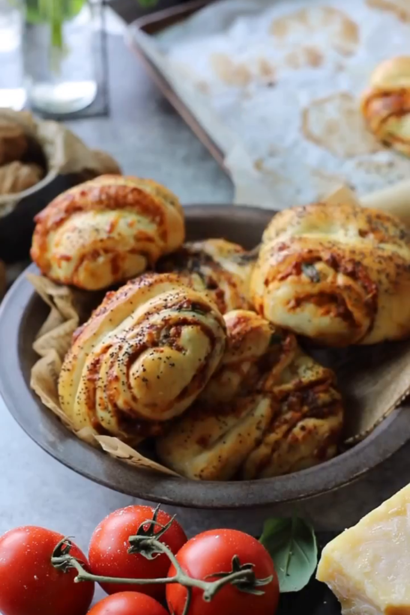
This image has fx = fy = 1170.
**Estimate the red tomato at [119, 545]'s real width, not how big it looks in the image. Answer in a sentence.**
The real-world width of the red tomato at [119, 545] is close to 4.4 cm.

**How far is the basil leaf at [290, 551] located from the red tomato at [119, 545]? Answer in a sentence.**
The actual distance between the basil leaf at [290, 551] and the red tomato at [119, 545] is close to 8.7 cm.

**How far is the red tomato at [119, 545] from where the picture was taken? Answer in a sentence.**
Judging by eye, the red tomato at [119, 545] is 52.1 cm from the camera.

